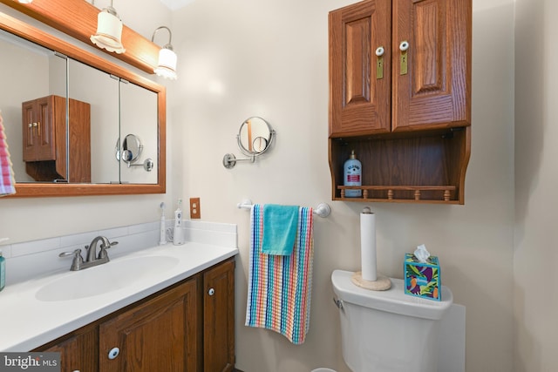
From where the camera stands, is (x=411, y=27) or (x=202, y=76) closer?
(x=411, y=27)

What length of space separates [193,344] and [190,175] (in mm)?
984

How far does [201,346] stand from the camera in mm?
1139

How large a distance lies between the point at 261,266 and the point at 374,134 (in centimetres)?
89

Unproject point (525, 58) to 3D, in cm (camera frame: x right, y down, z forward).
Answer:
(89, -46, 82)

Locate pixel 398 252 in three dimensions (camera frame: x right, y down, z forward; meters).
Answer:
(0.56, 0.31, 1.07)

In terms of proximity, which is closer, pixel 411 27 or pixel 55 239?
pixel 411 27

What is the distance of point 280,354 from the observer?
131 cm

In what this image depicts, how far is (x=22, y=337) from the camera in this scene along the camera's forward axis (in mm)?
579

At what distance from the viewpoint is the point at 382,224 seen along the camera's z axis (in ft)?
3.58

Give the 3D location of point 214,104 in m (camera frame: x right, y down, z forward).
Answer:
(-0.42, -0.53, 1.47)

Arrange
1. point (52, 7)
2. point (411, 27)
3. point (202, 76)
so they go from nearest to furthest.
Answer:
1. point (411, 27)
2. point (52, 7)
3. point (202, 76)

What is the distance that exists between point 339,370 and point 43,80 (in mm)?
1975

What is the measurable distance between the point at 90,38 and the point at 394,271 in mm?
1847

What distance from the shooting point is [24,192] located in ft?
3.03

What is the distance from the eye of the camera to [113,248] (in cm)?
126

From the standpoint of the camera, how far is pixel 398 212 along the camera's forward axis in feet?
3.49

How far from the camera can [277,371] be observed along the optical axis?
1321 mm

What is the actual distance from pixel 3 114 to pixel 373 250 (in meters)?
1.60

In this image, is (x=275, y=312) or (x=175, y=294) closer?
(x=175, y=294)

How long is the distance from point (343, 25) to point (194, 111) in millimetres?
1043

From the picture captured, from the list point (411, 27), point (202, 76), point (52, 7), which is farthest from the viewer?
point (202, 76)

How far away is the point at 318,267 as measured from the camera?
48.4 inches
